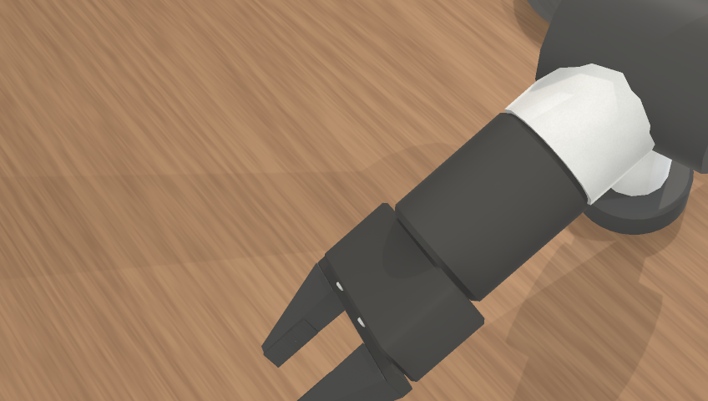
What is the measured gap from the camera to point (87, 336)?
88.0 centimetres

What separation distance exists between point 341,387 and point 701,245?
52.2 centimetres

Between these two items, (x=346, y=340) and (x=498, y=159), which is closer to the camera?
(x=498, y=159)

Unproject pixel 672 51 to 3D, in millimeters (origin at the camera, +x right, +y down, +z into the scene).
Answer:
(138, -65, 405)

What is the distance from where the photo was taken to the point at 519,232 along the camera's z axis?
0.424 meters

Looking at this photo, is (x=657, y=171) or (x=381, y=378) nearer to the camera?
(x=381, y=378)

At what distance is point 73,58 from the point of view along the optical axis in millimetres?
1075

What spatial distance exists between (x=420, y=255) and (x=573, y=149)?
8.5 cm

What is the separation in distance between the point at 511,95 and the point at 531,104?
0.531 meters

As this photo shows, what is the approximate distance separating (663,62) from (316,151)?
57.3 centimetres

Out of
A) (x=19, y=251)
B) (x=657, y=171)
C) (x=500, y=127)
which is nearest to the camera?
(x=500, y=127)

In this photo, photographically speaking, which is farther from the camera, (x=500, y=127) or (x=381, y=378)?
(x=500, y=127)

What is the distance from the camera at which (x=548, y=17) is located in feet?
3.182

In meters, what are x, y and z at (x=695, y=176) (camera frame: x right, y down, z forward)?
(0.319, -0.022, 0.871)

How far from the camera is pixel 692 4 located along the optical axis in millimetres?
411

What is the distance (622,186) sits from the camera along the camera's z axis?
0.825 metres

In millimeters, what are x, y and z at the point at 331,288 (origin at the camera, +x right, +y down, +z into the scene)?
(-11, 45, 475)

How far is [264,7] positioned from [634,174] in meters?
0.479

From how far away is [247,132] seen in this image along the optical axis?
980 millimetres

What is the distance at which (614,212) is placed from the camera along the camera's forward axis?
827 mm

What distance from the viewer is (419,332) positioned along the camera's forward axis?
0.410m

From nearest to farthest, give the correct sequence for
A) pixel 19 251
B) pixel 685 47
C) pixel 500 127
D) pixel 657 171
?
pixel 685 47, pixel 500 127, pixel 657 171, pixel 19 251

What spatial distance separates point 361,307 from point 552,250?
45.4 cm
